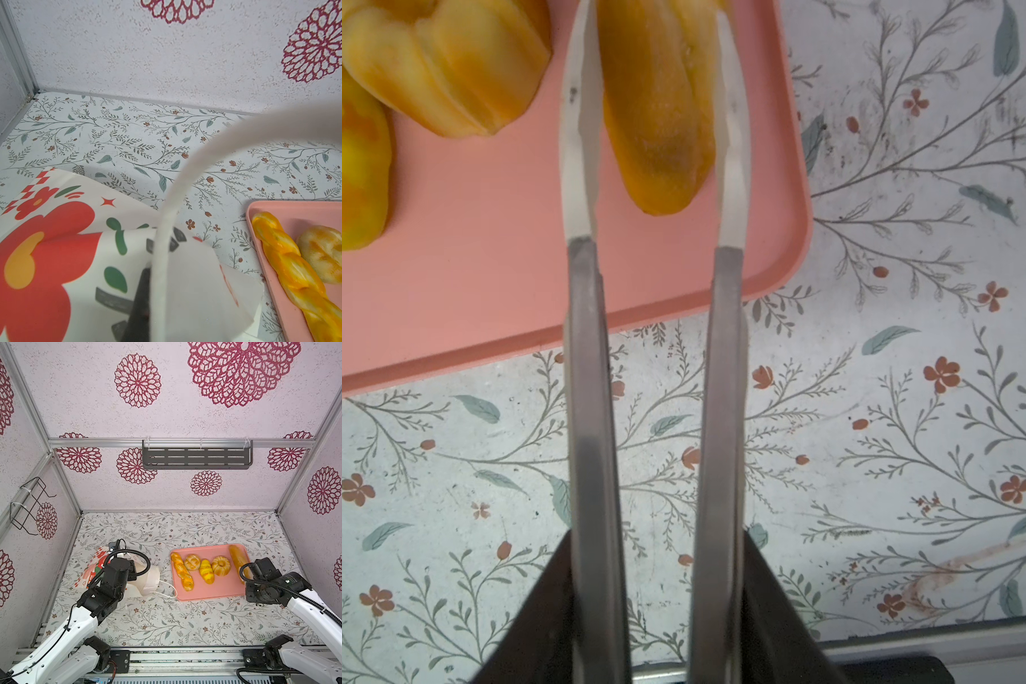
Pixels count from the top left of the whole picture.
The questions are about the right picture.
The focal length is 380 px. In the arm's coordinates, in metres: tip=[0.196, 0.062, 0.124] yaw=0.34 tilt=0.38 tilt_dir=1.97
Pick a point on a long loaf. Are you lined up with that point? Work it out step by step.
Long loaf: at (655, 118)
Going straight down, the gripper lands at: (660, 412)
Gap right in the picture ≈ -0.001 m
Gap up in the picture ≈ 0.126 m
Picture right, in the arm's axes = (cos(yaw), sin(yaw)) = (cos(0.34), sin(0.34)) = (0.943, 0.333)
Picture up, in the arm's axes = (-sin(yaw), cos(yaw)) = (-0.333, 0.943)
Move = gap right × picture right + gap up × picture up = -0.001 × (0.943, 0.333) + 0.126 × (-0.333, 0.943) = (-0.043, 0.118) m
Goal = tip + move = (0.196, 0.062) + (-0.043, 0.118) = (0.153, 0.180) m
Length of the move = √((-0.043)² + 0.118²) = 0.126 m
Lined up (within 0.02 m)? 0.126 ≥ 0.02, so no
